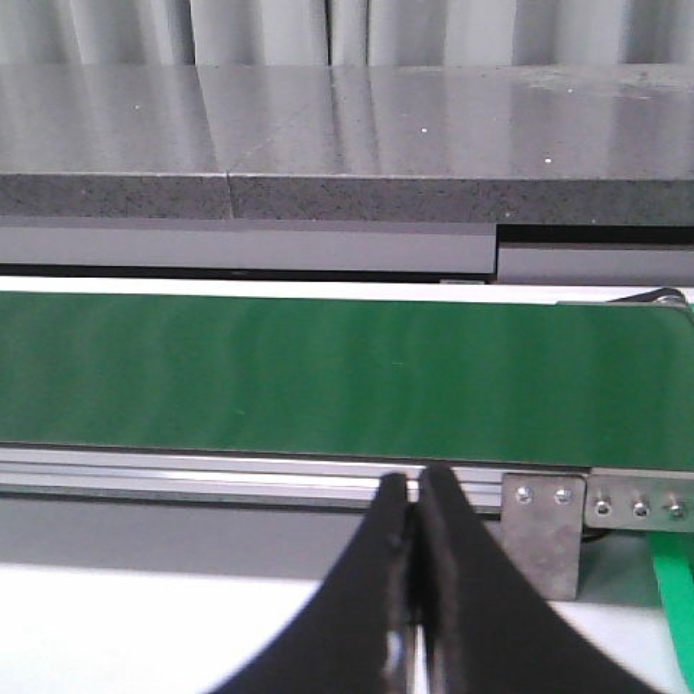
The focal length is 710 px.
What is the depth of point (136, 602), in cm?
32.7
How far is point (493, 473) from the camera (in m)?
0.30
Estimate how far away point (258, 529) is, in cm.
36.7
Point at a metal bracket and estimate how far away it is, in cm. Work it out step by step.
Location: (541, 505)
Edge pixels: (503, 536), (580, 536)
Size in pixels = 580 - 503 = 77 px
Physical size ≈ 3.2 cm
Distance = focal length · physical size / size in pixels = 710 · 3.2 / 77 = 29.5 cm
